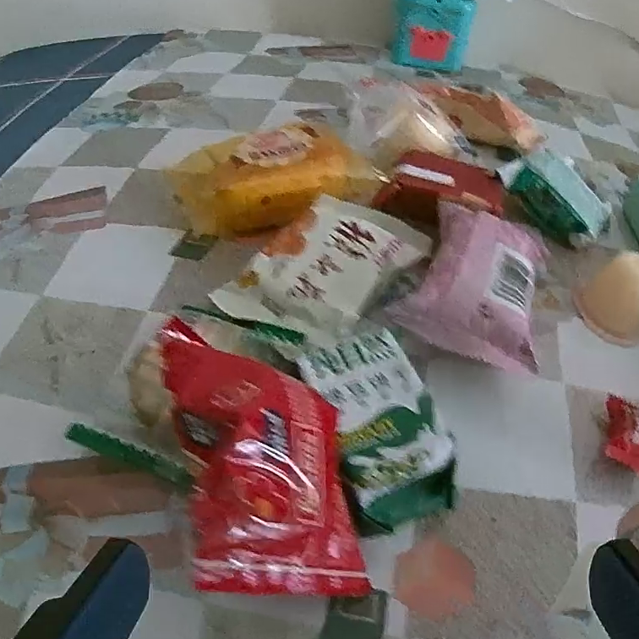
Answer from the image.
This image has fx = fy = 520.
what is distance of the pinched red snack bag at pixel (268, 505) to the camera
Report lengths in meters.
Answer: 0.127
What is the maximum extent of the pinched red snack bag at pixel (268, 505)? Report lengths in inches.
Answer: 2.7
